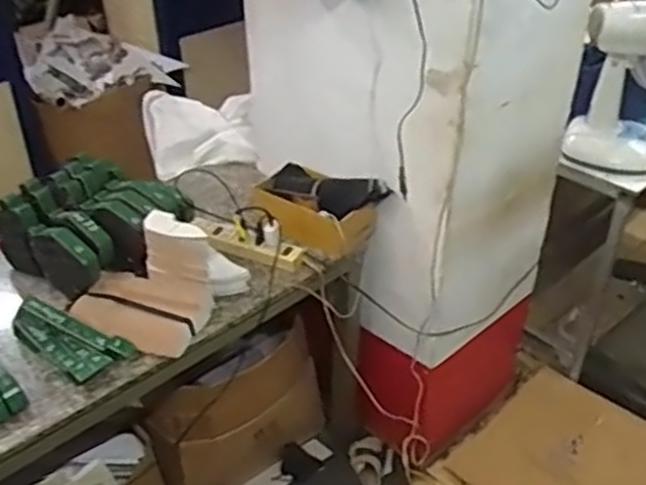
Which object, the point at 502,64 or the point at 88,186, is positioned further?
the point at 88,186

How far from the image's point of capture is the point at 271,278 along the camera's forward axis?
66.91 inches

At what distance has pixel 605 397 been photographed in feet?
7.79

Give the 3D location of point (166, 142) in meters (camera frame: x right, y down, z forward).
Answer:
(-0.541, -0.344, 2.581)

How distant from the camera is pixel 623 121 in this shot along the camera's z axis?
204.9 centimetres

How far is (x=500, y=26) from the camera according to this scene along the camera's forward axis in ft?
4.60

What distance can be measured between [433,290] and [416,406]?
0.50 metres

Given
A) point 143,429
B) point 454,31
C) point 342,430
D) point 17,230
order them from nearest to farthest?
point 454,31
point 17,230
point 143,429
point 342,430

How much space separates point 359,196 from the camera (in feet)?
5.64

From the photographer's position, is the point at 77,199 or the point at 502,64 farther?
the point at 77,199

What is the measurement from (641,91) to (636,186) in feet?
0.89

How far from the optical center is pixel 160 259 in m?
1.63

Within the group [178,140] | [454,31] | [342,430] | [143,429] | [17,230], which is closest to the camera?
[454,31]

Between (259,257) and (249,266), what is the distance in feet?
0.17

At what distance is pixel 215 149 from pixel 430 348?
2.852 ft

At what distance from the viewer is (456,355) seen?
80.11 inches

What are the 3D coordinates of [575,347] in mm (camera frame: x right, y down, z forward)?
(839, 348, 2443)

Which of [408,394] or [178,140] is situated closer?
[408,394]

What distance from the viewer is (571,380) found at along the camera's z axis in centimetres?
236.1

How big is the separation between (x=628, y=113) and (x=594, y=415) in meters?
0.91

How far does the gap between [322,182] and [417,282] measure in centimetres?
33.3

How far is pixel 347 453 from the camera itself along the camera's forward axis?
2.21 meters

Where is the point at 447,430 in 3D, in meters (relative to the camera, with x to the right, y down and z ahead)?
(0.369, 0.558, 2.202)
